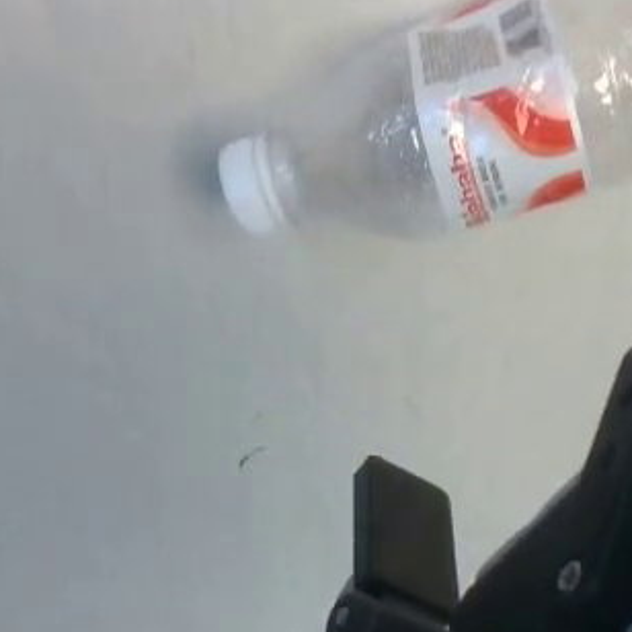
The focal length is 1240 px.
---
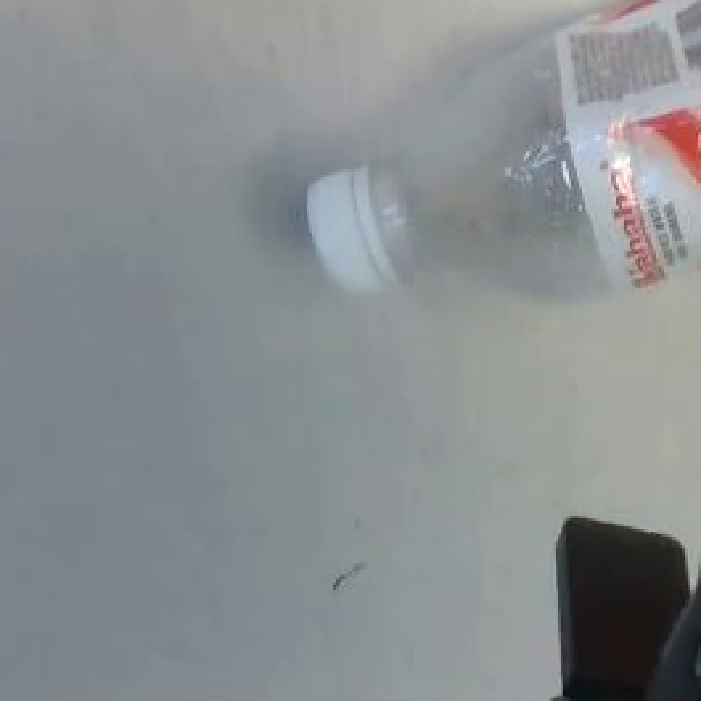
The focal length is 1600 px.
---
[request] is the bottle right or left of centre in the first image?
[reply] right
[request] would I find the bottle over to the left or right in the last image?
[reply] right
